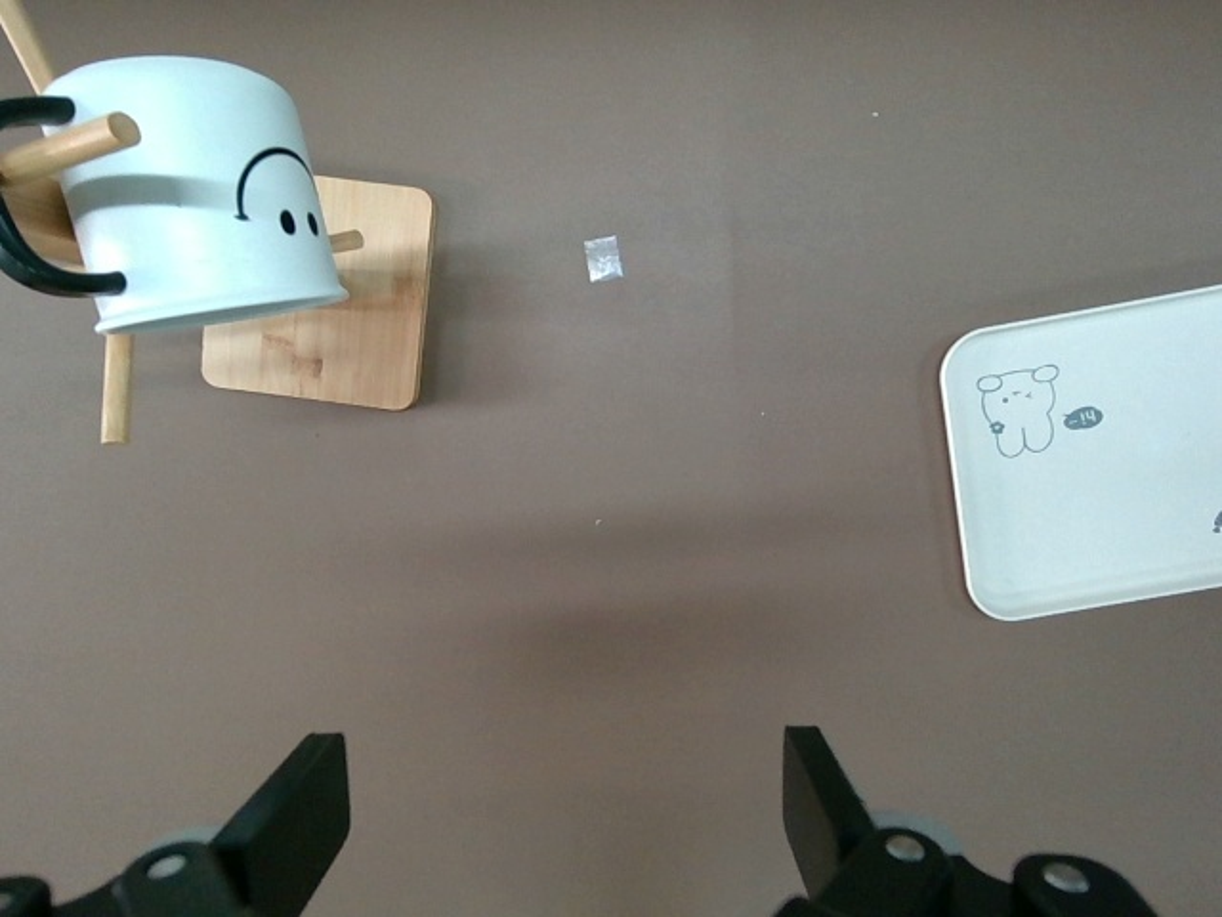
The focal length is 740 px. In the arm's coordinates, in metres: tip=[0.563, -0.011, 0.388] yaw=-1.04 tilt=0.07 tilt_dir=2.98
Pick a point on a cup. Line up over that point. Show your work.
Cup: at (197, 220)
Going straight down, the gripper lands at: (626, 477)
Offset right in the picture ≈ -0.132 m
Offset up in the picture ≈ 0.135 m
Picture right, in the arm's axes = (cos(yaw), sin(yaw)) = (cos(-1.04), sin(-1.04)) = (0.506, -0.862)
Picture up, in the arm's axes = (-sin(yaw), cos(yaw)) = (0.862, 0.506)
Move = offset right × picture right + offset up × picture up = -0.132 × (0.506, -0.862) + 0.135 × (0.862, 0.506) = (0.050, 0.182) m
New position = tip + move = (0.563, -0.011) + (0.050, 0.182) = (0.613, 0.171) m
Length of the move = √(0.050² + 0.182²) = 0.189 m
Lined up before moving (within 0.02 m)? 0.189 ≥ 0.02, so no
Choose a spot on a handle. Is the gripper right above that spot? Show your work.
Handle: at (23, 262)
Going straight down, the gripper lands at: (626, 477)
Offset right in the picture ≈ -0.168 m
Offset up in the picture ≈ 0.118 m
Picture right, in the arm's axes = (cos(yaw), sin(yaw)) = (cos(-1.04), sin(-1.04)) = (0.506, -0.862)
Picture up, in the arm's axes = (-sin(yaw), cos(yaw)) = (0.862, 0.506)
Move = offset right × picture right + offset up × picture up = -0.168 × (0.506, -0.862) + 0.118 × (0.862, 0.506) = (0.017, 0.205) m
New position = tip + move = (0.563, -0.011) + (0.017, 0.205) = (0.580, 0.194) m
Length of the move = √(0.017² + 0.205²) = 0.206 m
Lined up (within 0.02 m)? 0.206 ≥ 0.02, so no
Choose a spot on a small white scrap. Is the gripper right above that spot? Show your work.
Small white scrap: at (604, 266)
Going straight down, the gripper lands at: (626, 477)
Offset right in the picture ≈ -0.013 m
Offset up in the picture ≈ 0.154 m
Picture right, in the arm's axes = (cos(yaw), sin(yaw)) = (cos(-1.04), sin(-1.04)) = (0.506, -0.862)
Picture up, in the arm's axes = (-sin(yaw), cos(yaw)) = (0.862, 0.506)
Move = offset right × picture right + offset up × picture up = -0.013 × (0.506, -0.862) + 0.154 × (0.862, 0.506) = (0.126, 0.089) m
New position = tip + move = (0.563, -0.011) + (0.126, 0.089) = (0.689, 0.078) m
Length of the move = √(0.126² + 0.089²) = 0.154 m
Lined up (within 0.02 m)? 0.154 ≥ 0.02, so no
